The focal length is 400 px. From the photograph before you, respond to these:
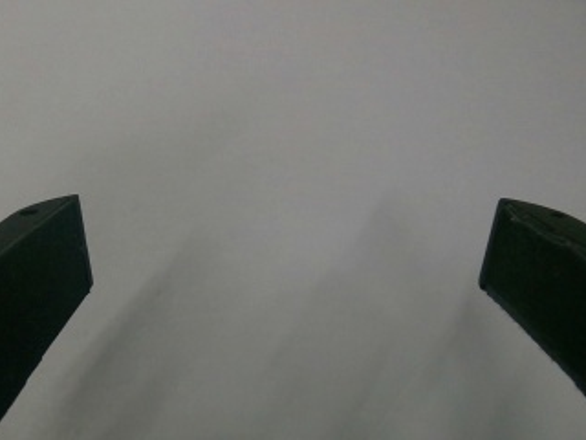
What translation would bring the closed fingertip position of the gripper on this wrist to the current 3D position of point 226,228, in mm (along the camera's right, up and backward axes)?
(-18, -7, -23)

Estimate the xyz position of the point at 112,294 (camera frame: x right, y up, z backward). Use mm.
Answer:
(-55, -23, -116)

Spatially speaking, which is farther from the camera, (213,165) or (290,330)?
(213,165)

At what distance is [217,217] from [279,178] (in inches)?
1.04

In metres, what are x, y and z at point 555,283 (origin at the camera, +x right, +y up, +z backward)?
(0.047, -0.011, -0.074)

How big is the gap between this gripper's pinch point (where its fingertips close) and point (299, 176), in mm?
37

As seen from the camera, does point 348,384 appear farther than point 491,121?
No

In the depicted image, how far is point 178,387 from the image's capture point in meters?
0.106

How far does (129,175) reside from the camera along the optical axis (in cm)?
13.6

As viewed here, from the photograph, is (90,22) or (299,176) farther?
(90,22)

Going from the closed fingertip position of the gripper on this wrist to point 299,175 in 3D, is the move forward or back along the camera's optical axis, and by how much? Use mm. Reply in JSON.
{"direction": "forward", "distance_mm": 35}

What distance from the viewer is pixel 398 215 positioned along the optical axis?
0.457 ft

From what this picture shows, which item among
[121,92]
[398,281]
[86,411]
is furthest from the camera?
[121,92]

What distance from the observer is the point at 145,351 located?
11.0 cm

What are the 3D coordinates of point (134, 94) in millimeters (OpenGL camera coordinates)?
(-63, 50, -153)

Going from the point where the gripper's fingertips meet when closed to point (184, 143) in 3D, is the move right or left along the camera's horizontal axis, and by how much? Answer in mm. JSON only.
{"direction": "left", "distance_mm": 36}

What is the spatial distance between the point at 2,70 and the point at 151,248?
107 mm

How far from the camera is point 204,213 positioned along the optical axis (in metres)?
0.132

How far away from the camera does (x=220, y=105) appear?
154mm

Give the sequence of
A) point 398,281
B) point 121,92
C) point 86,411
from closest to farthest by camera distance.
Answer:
1. point 86,411
2. point 398,281
3. point 121,92

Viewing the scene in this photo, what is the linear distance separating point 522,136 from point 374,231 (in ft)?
0.247

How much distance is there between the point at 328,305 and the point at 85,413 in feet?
0.242

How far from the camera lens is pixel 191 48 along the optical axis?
167mm

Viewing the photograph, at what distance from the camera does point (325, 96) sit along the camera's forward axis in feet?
0.525

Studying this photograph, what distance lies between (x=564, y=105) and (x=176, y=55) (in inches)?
6.34

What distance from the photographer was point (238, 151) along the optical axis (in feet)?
0.477

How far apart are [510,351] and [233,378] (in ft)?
0.265
